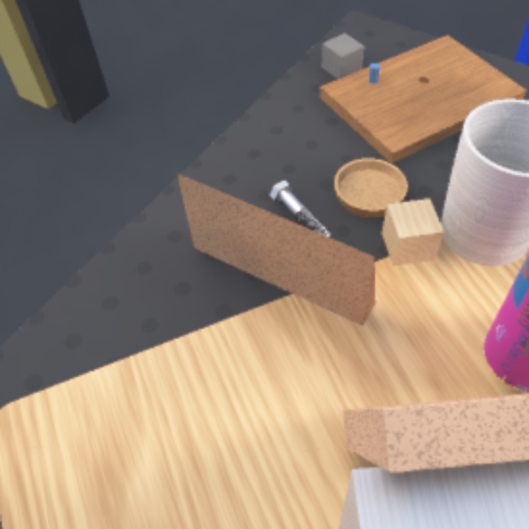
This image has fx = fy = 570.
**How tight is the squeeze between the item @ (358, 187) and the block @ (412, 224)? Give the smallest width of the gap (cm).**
1.4 centimetres

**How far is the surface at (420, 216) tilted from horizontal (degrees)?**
0°

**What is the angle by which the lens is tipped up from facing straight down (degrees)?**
38°

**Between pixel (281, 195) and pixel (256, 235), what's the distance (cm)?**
7.9 centimetres

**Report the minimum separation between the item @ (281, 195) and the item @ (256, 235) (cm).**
2.4 centimetres

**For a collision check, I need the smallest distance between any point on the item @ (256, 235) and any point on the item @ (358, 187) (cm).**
6.4 centimetres

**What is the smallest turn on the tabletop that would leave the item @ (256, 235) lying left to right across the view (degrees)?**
31°

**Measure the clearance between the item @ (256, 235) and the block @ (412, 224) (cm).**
3.5 centimetres

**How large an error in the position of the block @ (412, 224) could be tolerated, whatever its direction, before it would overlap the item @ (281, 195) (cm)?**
3.8 centimetres

